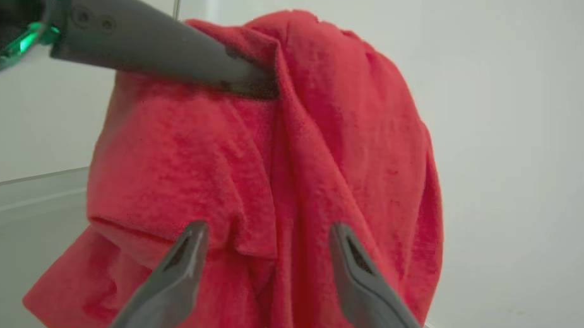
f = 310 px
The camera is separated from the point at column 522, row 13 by 538 mm.
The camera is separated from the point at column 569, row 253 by 528 mm.
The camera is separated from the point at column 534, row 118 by 541 mm.
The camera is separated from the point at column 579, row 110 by 505 mm.
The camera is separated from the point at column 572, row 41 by 504 mm.
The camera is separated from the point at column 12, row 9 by 129 mm.
